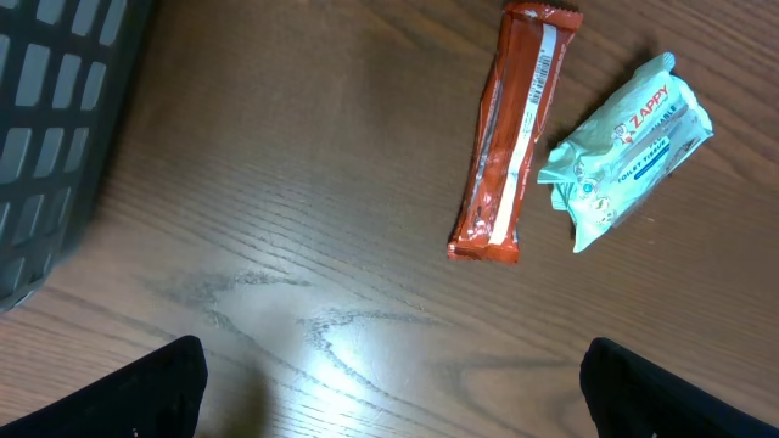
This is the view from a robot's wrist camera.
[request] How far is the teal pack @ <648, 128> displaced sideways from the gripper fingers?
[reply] Probably 16.0 cm to the right.
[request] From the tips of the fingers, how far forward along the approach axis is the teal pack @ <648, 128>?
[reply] I'd say 17.4 cm.
